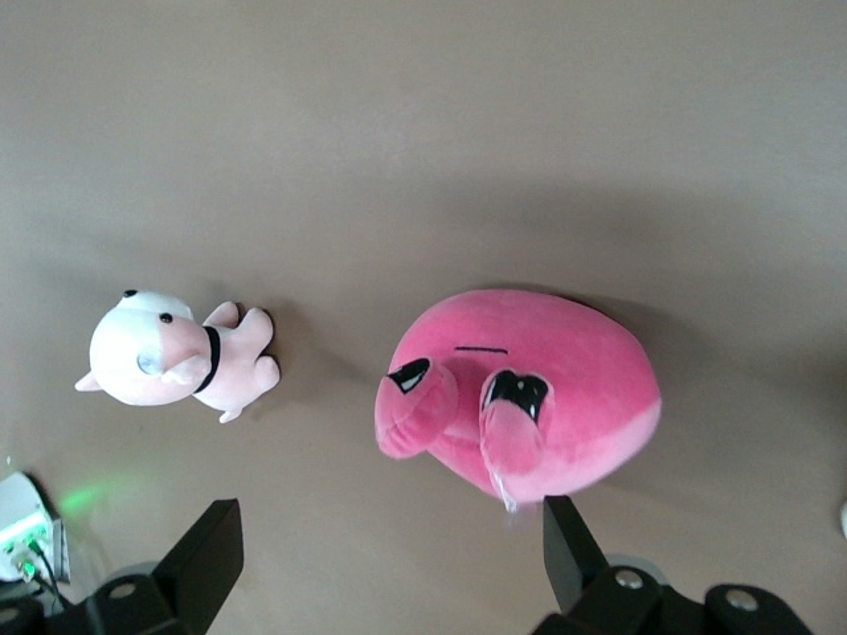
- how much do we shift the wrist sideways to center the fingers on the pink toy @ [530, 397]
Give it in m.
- Right 0.064 m
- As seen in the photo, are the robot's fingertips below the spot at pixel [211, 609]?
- No
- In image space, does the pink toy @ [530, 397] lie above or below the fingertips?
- Above
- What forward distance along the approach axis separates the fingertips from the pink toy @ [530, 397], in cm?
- Roughly 9.5 cm
